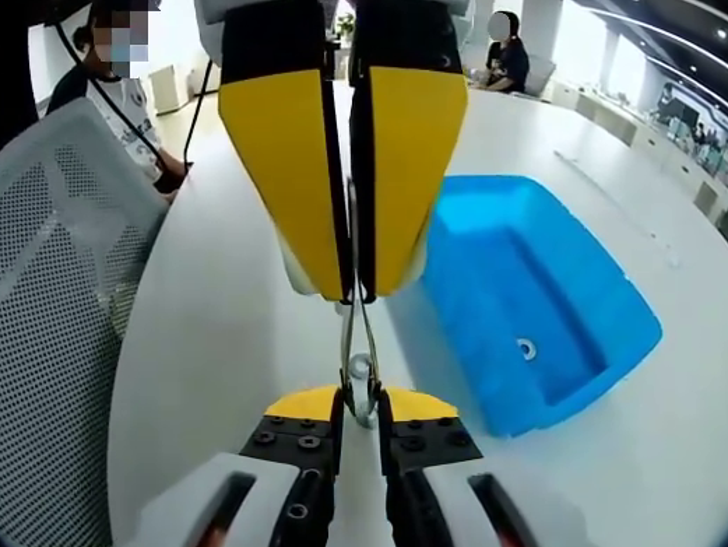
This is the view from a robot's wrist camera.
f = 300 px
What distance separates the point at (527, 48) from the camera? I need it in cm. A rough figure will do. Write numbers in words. two hundred fifty-seven centimetres
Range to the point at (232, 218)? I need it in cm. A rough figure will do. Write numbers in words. twenty-four centimetres
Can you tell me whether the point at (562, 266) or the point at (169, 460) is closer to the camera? the point at (169, 460)
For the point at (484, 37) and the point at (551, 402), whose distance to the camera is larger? the point at (484, 37)
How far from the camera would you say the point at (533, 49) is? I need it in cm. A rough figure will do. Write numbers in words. two hundred fifty-seven centimetres
